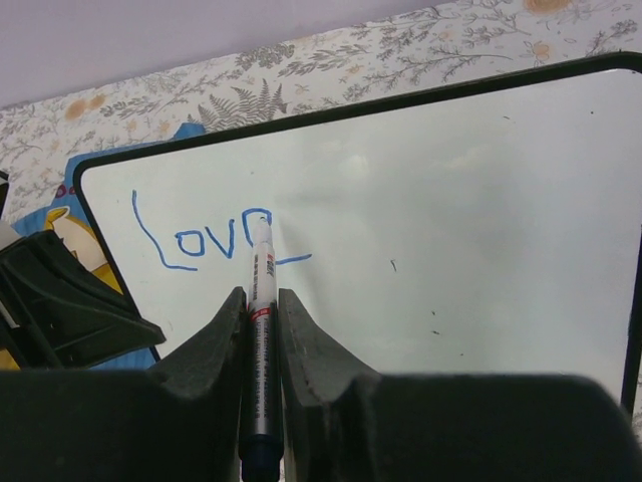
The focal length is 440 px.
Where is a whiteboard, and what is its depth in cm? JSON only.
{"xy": [452, 206], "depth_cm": 20.2}
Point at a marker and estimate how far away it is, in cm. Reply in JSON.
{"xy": [261, 429], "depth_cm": 9.0}
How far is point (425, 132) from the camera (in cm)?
18.9
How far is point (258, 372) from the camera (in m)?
0.105
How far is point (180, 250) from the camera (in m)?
0.272
